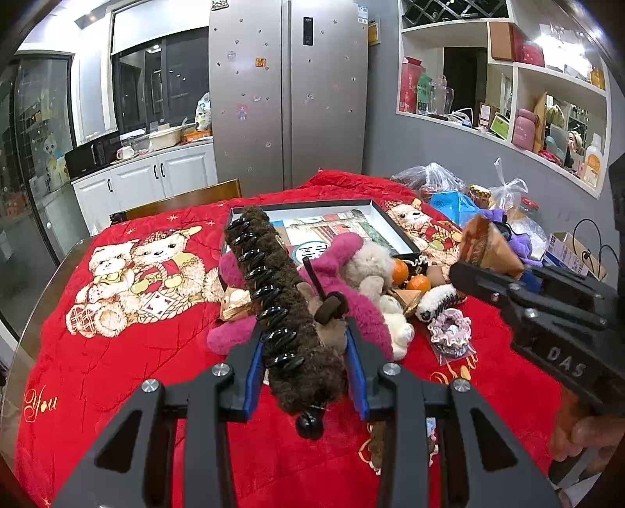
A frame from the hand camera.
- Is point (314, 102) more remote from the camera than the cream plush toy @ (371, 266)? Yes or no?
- Yes
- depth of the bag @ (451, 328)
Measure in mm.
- About 269 mm
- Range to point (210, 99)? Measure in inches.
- About 37.3 in
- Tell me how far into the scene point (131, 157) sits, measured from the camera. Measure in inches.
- About 52.1 in
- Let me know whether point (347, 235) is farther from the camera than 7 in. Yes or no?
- Yes
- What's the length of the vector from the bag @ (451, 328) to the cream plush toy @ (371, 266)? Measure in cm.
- About 14.9 cm
